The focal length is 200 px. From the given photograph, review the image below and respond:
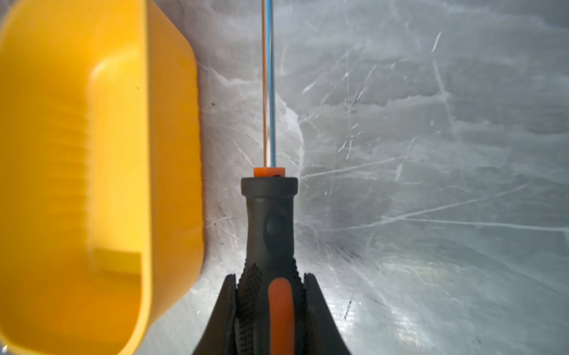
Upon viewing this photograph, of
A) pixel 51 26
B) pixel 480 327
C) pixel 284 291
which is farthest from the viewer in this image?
pixel 51 26

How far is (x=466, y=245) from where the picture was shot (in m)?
0.120

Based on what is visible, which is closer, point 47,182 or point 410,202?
point 410,202

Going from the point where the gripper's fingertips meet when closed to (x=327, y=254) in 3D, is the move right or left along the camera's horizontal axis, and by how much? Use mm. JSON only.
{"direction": "right", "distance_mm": 36}

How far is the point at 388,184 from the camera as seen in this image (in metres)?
0.134

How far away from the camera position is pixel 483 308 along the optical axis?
0.383ft

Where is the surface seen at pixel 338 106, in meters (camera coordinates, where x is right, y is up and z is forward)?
(0.044, 0.045, 0.146)

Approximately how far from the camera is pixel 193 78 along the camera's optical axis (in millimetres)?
172

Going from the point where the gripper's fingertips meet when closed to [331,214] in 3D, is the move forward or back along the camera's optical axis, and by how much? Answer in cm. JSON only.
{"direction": "forward", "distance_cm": 5.0}

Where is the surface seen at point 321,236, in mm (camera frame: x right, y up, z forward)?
(31, -44, 145)

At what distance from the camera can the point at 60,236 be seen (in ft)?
0.604

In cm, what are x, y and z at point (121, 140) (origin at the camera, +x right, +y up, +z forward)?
(-16.0, 3.1, 20.3)

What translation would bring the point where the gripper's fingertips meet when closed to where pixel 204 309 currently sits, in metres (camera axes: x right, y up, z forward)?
(-0.063, -0.059, 0.076)

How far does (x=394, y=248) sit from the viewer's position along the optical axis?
131mm

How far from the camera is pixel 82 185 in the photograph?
0.667ft

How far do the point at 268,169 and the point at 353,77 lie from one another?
103 millimetres

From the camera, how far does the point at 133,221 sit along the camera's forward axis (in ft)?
0.634

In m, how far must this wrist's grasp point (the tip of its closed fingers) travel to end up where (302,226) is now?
0.059

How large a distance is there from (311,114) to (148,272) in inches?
5.52

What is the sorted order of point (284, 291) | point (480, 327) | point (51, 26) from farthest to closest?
point (51, 26)
point (480, 327)
point (284, 291)

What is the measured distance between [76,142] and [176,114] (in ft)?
0.487

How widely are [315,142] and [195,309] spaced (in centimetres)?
16.8

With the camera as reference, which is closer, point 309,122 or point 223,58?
point 309,122

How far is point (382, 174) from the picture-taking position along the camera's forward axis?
0.136 metres

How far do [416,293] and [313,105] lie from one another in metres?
0.136

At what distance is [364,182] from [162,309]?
150mm

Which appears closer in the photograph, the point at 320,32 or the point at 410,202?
the point at 410,202
